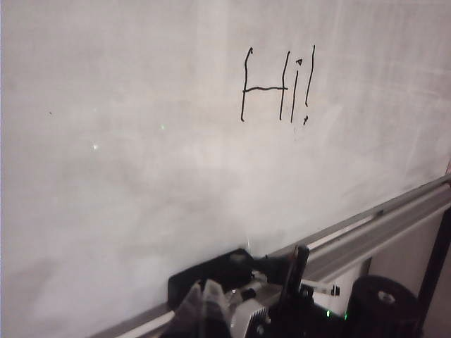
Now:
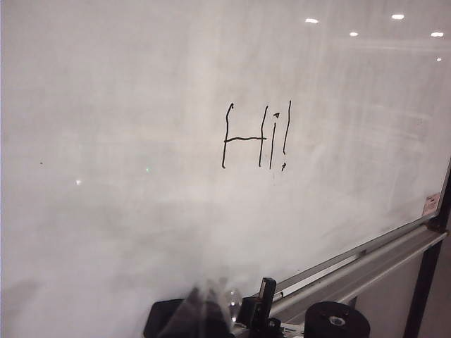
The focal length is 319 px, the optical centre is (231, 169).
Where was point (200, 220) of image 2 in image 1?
[219, 177]
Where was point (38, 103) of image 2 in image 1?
[40, 46]
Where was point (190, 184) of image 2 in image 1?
[208, 139]
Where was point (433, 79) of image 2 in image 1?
out of view
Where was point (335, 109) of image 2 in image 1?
[362, 56]
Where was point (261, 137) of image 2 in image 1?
[282, 87]
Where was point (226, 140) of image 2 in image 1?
[245, 90]
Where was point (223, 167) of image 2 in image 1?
[242, 120]
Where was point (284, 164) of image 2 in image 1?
[306, 117]
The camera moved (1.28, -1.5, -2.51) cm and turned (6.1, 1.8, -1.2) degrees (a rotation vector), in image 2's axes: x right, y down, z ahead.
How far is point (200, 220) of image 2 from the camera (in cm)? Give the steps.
In image 1: (219, 177)
Lens distortion: small
Corrected for the turn = (219, 177) rotated by (-6.1, -1.8, 1.2) degrees = (208, 211)
Disparity in y = 211 - 220 = -9 px, too small to triangulate
Depth by eye ≈ 43.2 cm
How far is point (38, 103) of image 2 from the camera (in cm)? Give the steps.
In image 1: (40, 46)
Lens distortion: small
Corrected for the turn = (40, 46) rotated by (-6.1, -1.8, 1.2) degrees = (35, 78)
Disparity in y = 78 - 103 = -25 px
Pixels from centre = 78 - 169 = -91 px
Depth = (focal length × move down - pixels from centre × move ahead) / disparity = (319 × (-1.5) - (-91) × (-2.51)) / (-25) = (-478.5 - 228.41) / (-25) = -706.91 / (-25) = 28.3 cm
